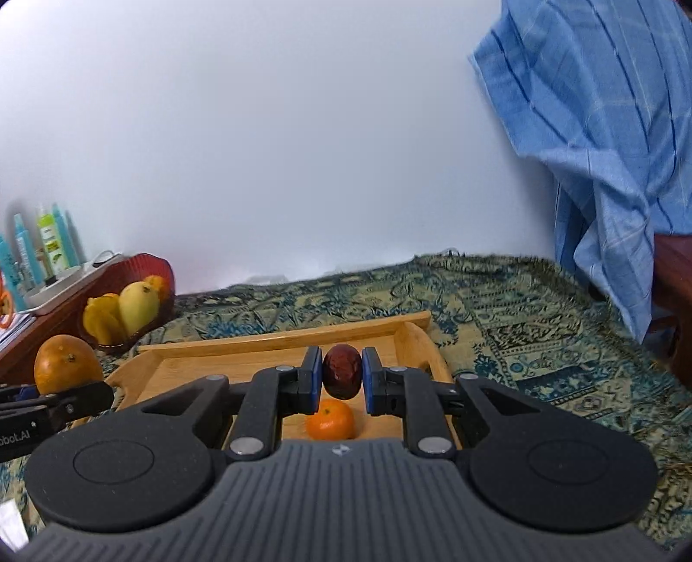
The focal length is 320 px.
Tell me the distance from the viewpoint to the spot at pixel x=117, y=236. (in m) Roughly is fine. Format: JSON
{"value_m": 0.68}
Tell me the distance from the viewpoint to the spot at pixel x=347, y=90. (in m) Roughly is fine. Format: JSON
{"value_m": 0.53}
Tell me the distance from the viewpoint to the spot at pixel x=420, y=254. (in m) Roughly is fine. Format: JSON
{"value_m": 0.64}
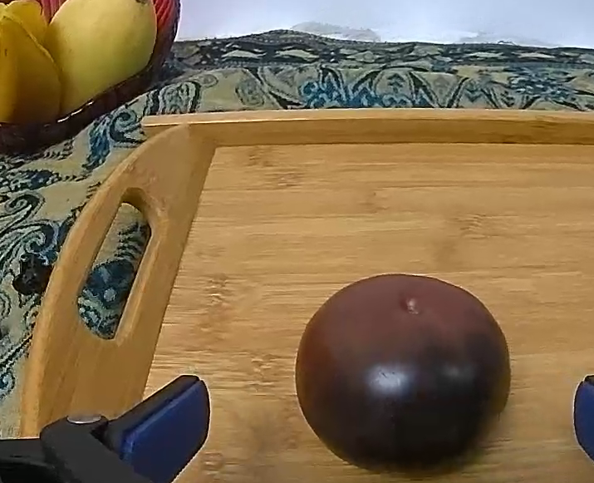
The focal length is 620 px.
Tell me the distance from the viewpoint to the spot at pixel x=54, y=401. (in m) Roughly is fine. Format: JSON
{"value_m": 0.19}
Tell me the distance from the viewpoint to the spot at pixel x=101, y=381. (in m) Roughly is fine. Format: JSON
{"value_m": 0.21}
Tell me the distance from the viewpoint to the spot at pixel x=93, y=364. (in m) Roughly is fine. Format: JSON
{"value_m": 0.21}
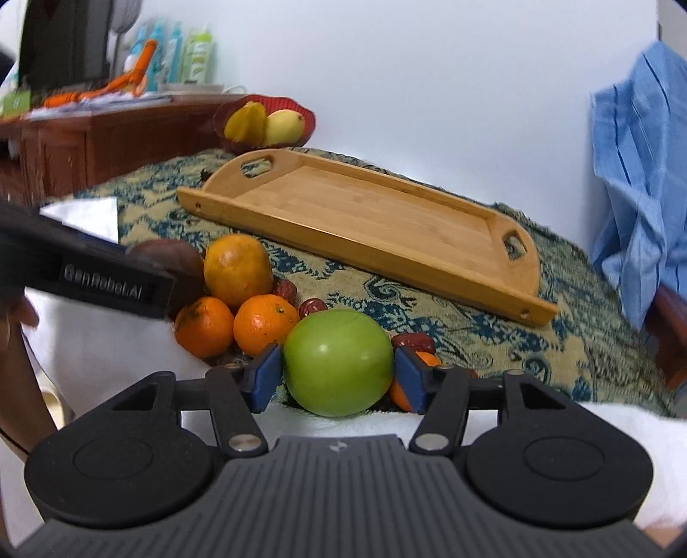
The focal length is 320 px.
Tell me the distance from the viewpoint to the spot at pixel x=384, y=119. (in m) Roughly is fine. Format: JSON
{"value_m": 0.73}
Tell me the distance from the viewpoint to the spot at pixel x=150, y=120. (in m) Roughly is fine. Format: JSON
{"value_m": 0.47}
Tell me the distance from the viewpoint to the spot at pixel x=120, y=442. (in m) Roughly is fine. Format: JSON
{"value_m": 0.05}
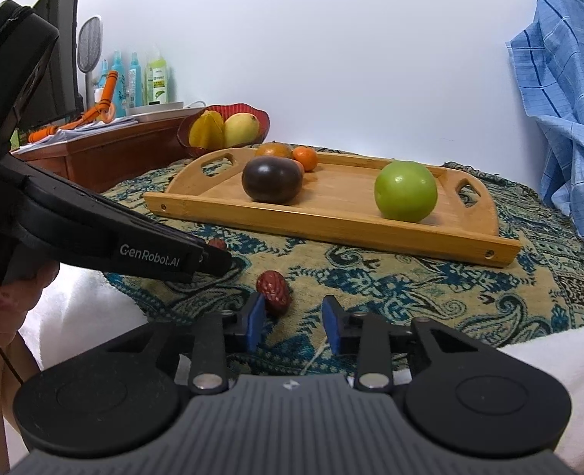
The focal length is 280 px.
Tell me the distance from the viewpoint to the spot at pixel x=261, y=54. (in m) Roughly is fine. Format: JSON
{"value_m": 0.71}
Tell me the distance from the viewpoint to the spot at pixel x=200, y=74. (in m) Roughly is fine. Format: JSON
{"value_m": 0.80}
Tell me the distance from the viewpoint to the spot at pixel x=286, y=436. (in m) Roughly is fine. Format: JSON
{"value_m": 0.04}
